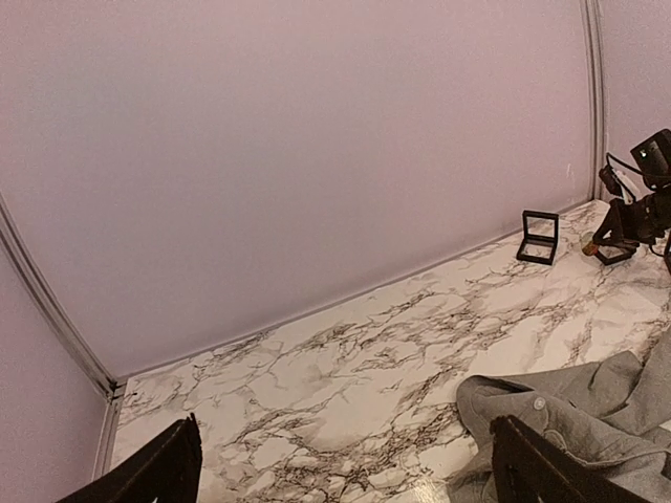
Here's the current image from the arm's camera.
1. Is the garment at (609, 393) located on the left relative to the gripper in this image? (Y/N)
N.
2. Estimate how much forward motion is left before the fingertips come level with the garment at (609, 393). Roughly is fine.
About 0.15 m.
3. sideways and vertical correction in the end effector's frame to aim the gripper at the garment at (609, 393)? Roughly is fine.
0.31 m to the right, then 0.18 m down.
